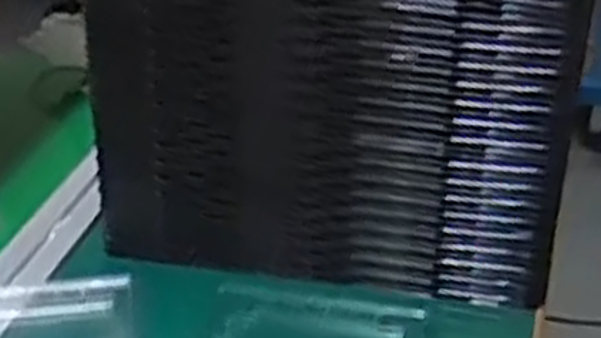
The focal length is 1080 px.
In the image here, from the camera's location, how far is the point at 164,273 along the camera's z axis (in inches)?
26.47

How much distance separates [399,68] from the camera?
58.0cm

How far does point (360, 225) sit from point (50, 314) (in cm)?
18.7

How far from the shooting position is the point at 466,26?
1.833 feet

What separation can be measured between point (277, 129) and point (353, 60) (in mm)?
65

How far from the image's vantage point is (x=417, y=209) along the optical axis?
61.7 cm

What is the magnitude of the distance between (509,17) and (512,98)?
0.147ft

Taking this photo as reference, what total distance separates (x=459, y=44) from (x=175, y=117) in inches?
6.91

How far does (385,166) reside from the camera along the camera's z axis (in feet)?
2.005

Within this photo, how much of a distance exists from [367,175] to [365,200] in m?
0.017

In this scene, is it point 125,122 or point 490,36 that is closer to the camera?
point 490,36

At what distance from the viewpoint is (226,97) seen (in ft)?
2.041

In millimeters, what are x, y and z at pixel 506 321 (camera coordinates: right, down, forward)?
(120, 89, 620)

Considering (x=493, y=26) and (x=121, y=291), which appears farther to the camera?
(x=121, y=291)

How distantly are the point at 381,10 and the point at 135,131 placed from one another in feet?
0.563

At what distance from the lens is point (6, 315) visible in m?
0.634

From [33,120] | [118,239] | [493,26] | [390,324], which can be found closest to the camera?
[493,26]

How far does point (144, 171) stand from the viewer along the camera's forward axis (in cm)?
65.9

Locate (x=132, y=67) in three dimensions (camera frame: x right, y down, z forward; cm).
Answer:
(-9.6, -5.8, 63.0)

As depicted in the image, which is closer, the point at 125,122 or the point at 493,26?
the point at 493,26

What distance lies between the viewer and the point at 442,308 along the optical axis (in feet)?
2.062

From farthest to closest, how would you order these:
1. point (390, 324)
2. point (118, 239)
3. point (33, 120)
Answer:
point (33, 120)
point (118, 239)
point (390, 324)

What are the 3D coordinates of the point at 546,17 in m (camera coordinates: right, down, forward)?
(0.125, -0.077, 0.546)
